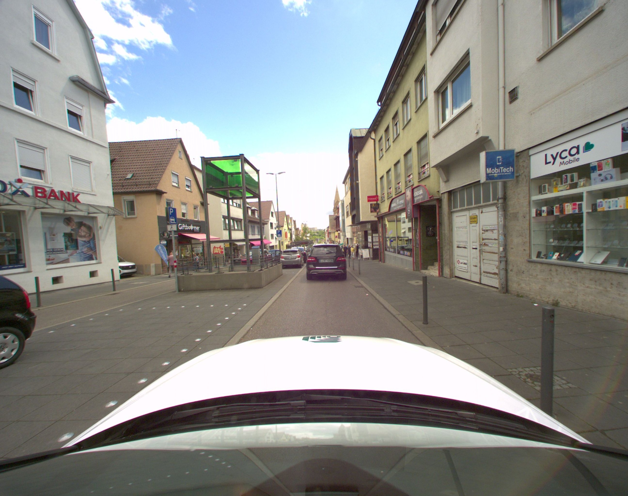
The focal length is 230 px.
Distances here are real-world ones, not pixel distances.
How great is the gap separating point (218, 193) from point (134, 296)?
17.9 ft

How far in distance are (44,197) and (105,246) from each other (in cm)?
402

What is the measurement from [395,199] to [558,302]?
31.1 ft

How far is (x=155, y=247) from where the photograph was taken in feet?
57.7

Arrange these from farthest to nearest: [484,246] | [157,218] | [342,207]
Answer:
1. [342,207]
2. [157,218]
3. [484,246]

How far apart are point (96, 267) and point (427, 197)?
56.1ft

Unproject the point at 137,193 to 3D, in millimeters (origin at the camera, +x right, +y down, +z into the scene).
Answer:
(-13535, -3904, 17553)

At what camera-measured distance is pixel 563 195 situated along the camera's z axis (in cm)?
469

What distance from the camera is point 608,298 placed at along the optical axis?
12.6 ft

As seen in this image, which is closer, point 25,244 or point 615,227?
point 615,227

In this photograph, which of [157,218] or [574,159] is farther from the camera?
[157,218]

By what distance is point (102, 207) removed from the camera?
43.6 ft

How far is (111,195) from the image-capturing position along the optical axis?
13877 mm

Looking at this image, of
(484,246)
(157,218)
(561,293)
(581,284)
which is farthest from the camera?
(157,218)

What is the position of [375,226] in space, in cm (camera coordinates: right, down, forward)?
(529, -183, 2180)

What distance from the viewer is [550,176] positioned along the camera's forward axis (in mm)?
5383

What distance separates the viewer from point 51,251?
428 inches

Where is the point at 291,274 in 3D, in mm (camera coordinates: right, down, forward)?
(-1572, 1569, 13520)

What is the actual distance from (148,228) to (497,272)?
21.2m

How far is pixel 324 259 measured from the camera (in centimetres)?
1055

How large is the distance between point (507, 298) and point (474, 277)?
217 cm

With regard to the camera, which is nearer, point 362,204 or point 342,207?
point 362,204

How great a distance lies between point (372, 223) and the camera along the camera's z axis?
21765mm
